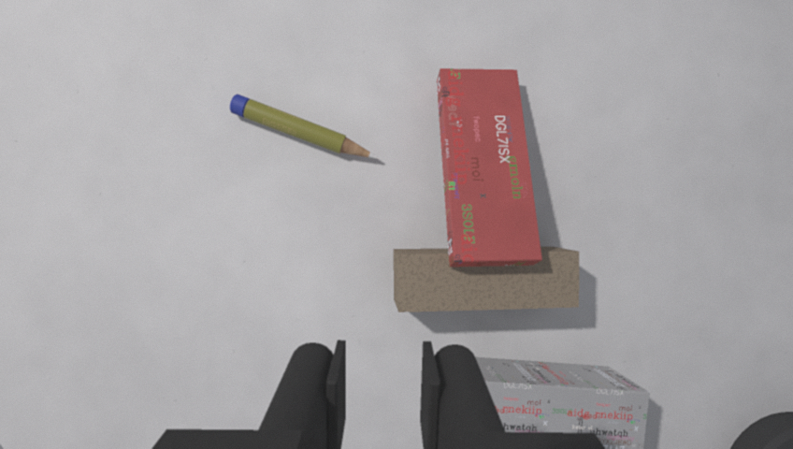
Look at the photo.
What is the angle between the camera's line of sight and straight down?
5 degrees
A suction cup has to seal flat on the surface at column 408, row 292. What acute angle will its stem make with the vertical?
0 degrees
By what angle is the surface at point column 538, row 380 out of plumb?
0 degrees
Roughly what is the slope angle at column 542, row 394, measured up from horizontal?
0 degrees
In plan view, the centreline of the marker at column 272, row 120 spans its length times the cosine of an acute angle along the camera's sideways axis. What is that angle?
20 degrees
